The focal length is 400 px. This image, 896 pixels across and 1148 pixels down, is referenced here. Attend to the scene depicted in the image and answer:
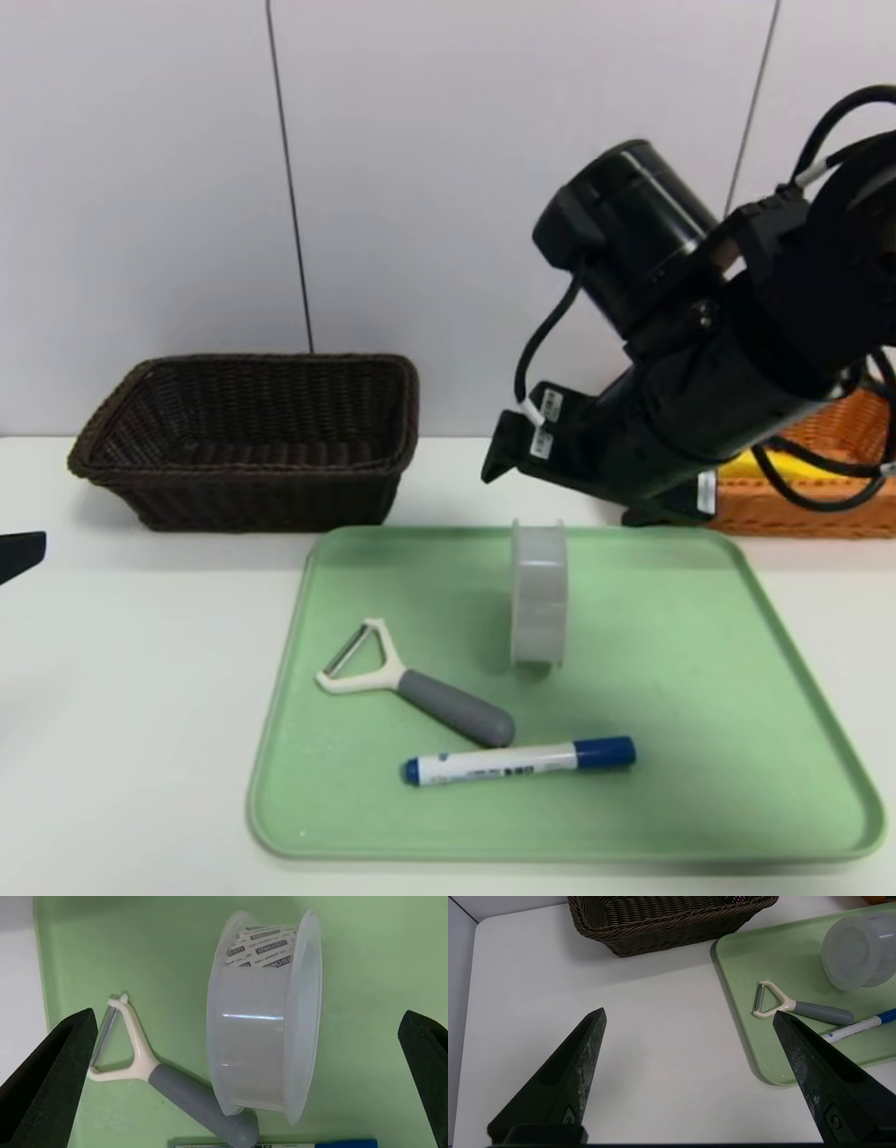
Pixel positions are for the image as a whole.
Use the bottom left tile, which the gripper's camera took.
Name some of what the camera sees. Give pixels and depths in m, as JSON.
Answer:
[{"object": "tub", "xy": [263, 1013], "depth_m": 0.159}]

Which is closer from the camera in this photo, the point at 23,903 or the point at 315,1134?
the point at 315,1134

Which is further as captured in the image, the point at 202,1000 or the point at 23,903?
the point at 23,903

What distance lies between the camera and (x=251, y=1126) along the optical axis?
25.5 centimetres

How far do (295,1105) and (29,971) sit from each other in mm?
246

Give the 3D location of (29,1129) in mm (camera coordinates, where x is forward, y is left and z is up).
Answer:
(74, 37, -21)

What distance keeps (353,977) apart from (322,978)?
1.7 centimetres

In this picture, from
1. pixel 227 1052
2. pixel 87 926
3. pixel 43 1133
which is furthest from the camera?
pixel 87 926

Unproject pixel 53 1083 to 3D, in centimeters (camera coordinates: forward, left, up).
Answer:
(8.6, 3.8, -1.4)

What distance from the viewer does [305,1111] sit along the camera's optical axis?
0.854ft

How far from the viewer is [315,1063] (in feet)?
0.828

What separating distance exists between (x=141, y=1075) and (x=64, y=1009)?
0.087 m

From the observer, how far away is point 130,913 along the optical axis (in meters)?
0.284

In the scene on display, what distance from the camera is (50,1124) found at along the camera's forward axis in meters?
0.084

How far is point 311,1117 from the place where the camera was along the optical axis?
0.259m

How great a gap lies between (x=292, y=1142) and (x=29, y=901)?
27.0 centimetres

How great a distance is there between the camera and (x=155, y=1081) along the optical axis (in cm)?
27.3

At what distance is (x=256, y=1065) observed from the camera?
0.168m
